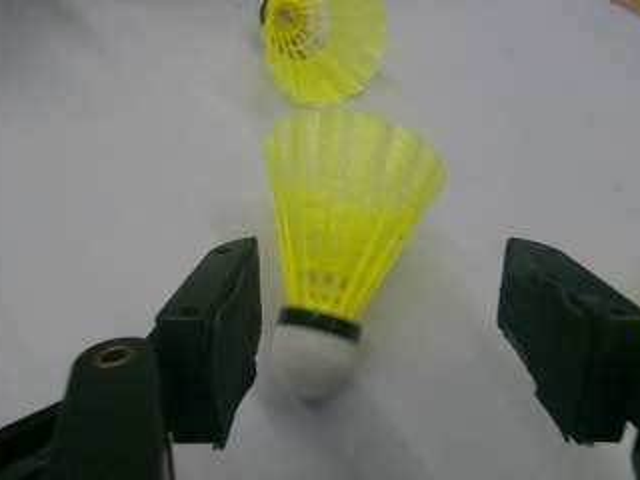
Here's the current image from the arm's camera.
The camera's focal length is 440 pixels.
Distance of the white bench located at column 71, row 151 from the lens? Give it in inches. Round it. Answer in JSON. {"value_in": 8}
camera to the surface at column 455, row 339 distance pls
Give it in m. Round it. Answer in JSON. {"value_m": 0.15}
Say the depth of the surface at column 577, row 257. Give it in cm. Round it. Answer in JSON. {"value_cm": 17}
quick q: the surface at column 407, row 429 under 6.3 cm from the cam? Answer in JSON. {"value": false}
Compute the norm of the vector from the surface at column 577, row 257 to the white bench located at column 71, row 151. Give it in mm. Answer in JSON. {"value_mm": 219}
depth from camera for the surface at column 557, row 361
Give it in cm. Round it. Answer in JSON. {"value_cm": 8}
